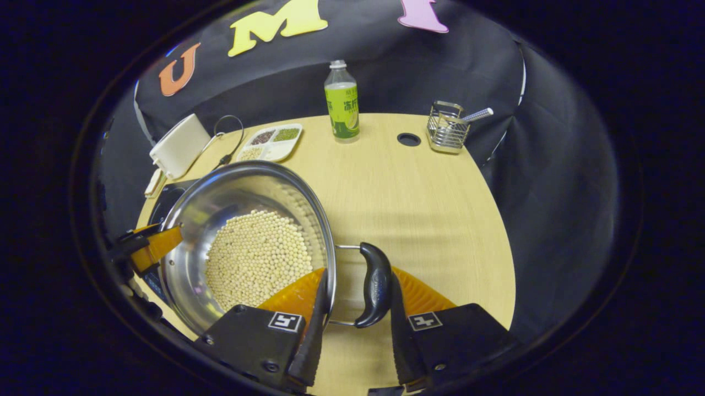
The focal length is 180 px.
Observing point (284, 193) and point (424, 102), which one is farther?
point (424, 102)

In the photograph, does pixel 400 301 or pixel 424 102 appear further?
pixel 424 102

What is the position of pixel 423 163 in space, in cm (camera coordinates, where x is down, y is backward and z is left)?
(-9.2, -33.9, -14.2)

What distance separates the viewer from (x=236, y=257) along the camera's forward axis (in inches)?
7.62

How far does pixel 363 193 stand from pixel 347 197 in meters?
0.03

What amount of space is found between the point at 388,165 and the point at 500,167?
26.99 inches

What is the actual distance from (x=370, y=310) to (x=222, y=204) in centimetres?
25.1

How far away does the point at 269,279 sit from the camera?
177 mm

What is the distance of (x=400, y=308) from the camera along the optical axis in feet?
0.26

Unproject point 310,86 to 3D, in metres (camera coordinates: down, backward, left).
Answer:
(-0.439, -0.455, 0.145)

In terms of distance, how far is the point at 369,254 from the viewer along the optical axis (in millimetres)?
137

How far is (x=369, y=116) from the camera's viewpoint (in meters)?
0.47

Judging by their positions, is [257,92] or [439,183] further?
[257,92]

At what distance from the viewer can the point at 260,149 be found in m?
0.38

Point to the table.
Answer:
[407, 192]

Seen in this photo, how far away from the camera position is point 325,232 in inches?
5.41

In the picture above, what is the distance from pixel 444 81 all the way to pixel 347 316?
2.516 ft

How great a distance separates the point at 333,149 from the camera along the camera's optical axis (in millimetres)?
378
